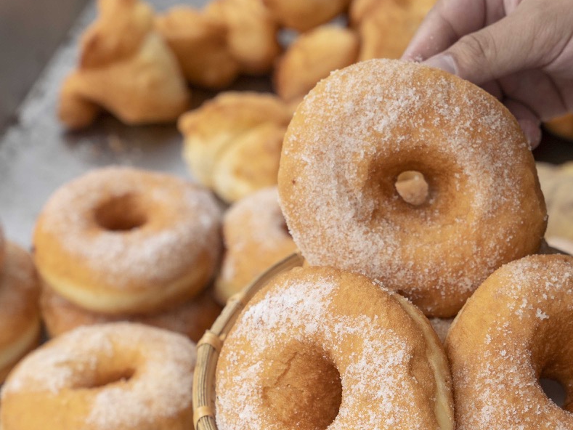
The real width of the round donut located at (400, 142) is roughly 11.2 cm.
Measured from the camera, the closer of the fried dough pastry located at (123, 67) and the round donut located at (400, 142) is the round donut.
